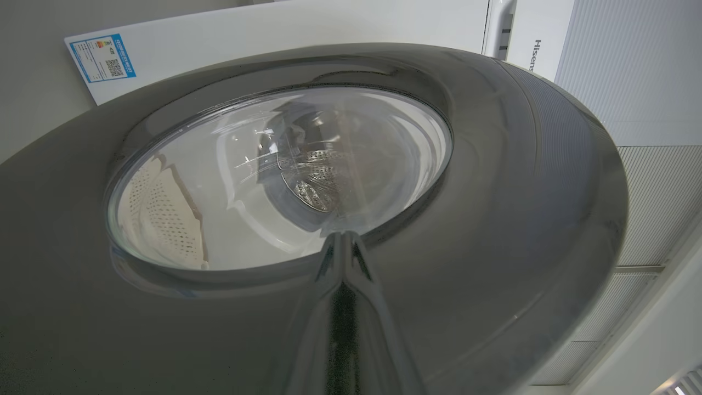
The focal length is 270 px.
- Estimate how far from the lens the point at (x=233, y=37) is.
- ~0.395 m
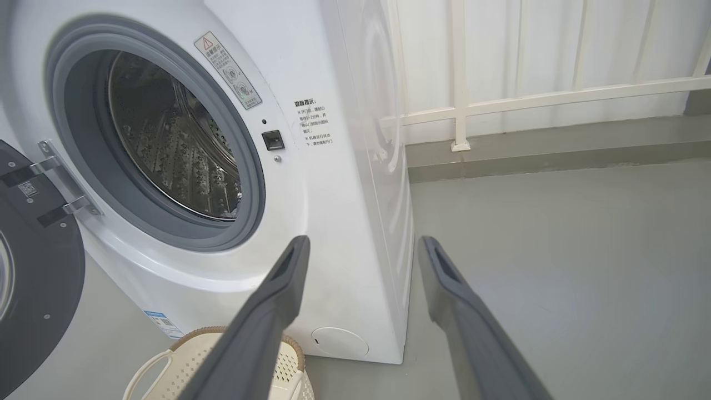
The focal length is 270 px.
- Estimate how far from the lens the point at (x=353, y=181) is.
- ~0.292 m
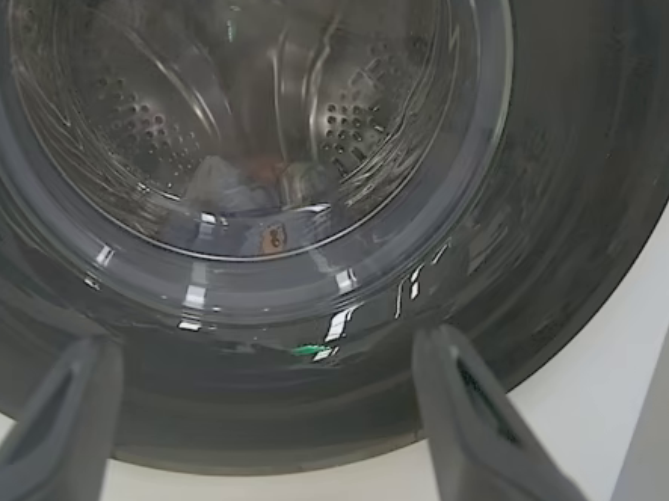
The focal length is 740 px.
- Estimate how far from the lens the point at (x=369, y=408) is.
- ~0.448 m
